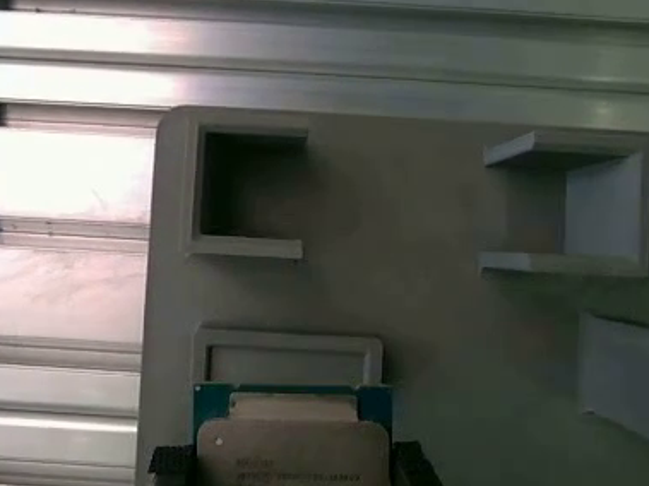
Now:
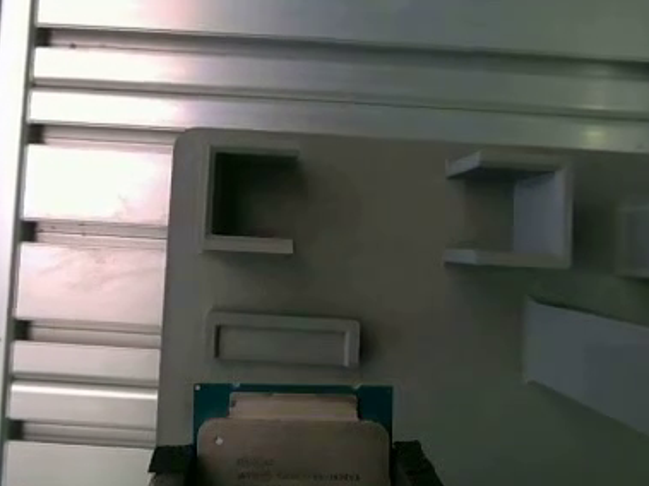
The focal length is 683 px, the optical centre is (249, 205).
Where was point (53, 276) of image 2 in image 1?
[14, 284]
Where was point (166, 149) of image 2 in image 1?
[148, 133]
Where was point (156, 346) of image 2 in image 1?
[135, 368]
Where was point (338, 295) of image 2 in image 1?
[355, 307]
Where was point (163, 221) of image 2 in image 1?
[144, 218]
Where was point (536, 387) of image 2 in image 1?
[594, 419]
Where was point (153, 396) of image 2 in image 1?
[131, 428]
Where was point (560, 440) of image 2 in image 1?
[623, 483]
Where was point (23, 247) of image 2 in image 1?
out of view
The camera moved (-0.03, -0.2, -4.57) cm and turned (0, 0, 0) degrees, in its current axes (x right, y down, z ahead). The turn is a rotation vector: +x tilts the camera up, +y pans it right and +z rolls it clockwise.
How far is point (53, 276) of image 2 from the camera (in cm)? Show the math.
In image 1: (14, 284)
Lens distortion: small
Corrected for the turn = (14, 284) rotated by (0, 0, 0) degrees = (14, 284)
Shift in x = 14 - 53 = -39 px
Pixels from centre = 14 - 249 = -235 px
Depth = (focal length × move right - pixels from centre × move ahead) / shift = (683 × (-0.03) - (-235) × (-4.57)) / (-39) = (-20.49 - 1073.95) / (-39) = -1094.44 / (-39) = 28.1 cm
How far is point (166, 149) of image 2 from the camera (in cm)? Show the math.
In image 1: (148, 133)
Lens distortion: small
Corrected for the turn = (148, 133) rotated by (0, 0, 0) degrees = (148, 133)
Shift in x = 148 - 166 = -18 px
Pixels from centre = 148 - 249 = -101 px
Depth = (focal length × move right - pixels from centre × move ahead) / shift = (683 × (-0.03) - (-101) × (-4.57)) / (-18) = (-20.49 - 461.57) / (-18) = -482.06 / (-18) = 26.8 cm
